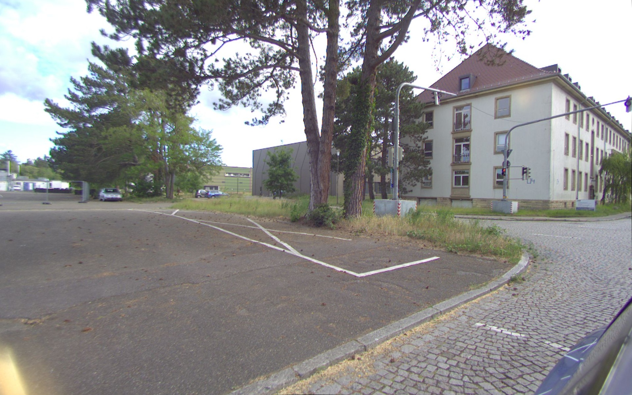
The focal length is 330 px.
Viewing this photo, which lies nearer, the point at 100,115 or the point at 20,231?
the point at 20,231

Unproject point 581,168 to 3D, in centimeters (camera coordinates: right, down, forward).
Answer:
(3011, -272, 3643)

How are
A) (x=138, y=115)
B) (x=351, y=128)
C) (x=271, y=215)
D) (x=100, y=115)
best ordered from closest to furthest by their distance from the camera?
(x=351, y=128) → (x=271, y=215) → (x=138, y=115) → (x=100, y=115)

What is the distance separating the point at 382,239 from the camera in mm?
9240

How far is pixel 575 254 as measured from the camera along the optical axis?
8226 millimetres

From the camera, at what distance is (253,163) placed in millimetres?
72477

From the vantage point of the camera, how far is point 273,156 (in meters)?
41.8

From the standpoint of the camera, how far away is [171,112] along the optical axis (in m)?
9.32

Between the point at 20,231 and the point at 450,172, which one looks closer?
the point at 20,231

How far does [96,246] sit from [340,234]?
20.3 feet

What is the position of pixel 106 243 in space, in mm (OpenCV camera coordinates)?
(-4684, 1098, 7473)

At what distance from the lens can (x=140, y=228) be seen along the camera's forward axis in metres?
9.72

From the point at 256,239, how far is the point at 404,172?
1164 inches

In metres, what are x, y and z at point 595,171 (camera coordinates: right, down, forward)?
(35.75, -2.66, 41.14)

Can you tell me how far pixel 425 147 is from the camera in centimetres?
4017

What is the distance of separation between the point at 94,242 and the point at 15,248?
1.34 metres

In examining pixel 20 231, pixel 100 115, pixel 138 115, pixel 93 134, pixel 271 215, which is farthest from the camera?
pixel 100 115

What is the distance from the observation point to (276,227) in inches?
443

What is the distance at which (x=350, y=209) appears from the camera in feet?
40.9

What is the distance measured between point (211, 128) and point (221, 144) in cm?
290

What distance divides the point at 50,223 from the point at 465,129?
3676 cm

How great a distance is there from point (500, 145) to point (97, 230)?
35824 millimetres
